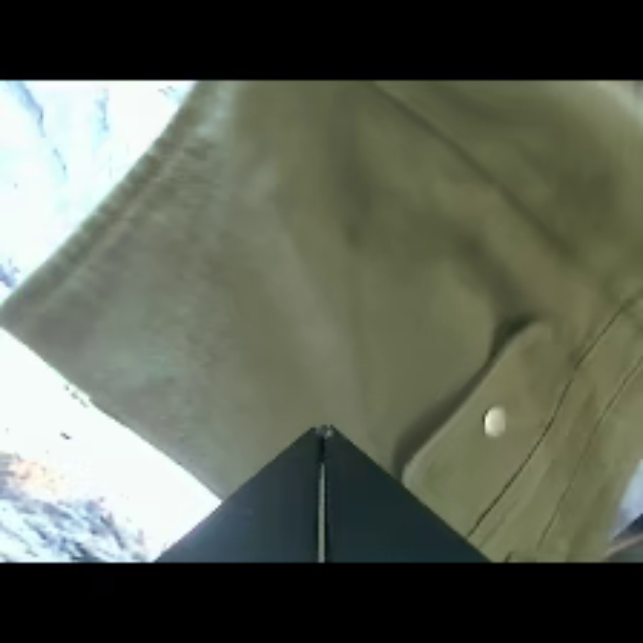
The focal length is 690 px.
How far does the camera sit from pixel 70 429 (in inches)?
13.25

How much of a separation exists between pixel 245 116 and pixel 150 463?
180mm

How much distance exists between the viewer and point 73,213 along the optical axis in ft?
1.114

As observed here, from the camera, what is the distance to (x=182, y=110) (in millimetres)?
349

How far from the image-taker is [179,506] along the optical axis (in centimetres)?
34.6

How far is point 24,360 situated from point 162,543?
4.46 inches

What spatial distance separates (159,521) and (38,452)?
0.068 m

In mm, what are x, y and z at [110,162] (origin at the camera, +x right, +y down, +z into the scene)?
(-95, -86, 346)

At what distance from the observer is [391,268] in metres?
0.351

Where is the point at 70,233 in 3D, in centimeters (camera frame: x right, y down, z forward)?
(-11.3, -4.8, 33.8)

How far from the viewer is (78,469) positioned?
1.106 ft

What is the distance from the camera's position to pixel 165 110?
0.350 meters

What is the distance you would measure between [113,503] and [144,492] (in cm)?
1.6

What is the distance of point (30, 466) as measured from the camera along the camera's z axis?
1.091ft

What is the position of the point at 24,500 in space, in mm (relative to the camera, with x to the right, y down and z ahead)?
(-133, 81, 331)

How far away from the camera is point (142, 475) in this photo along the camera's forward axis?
13.51 inches

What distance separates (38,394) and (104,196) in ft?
0.337

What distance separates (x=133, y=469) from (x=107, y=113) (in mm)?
179
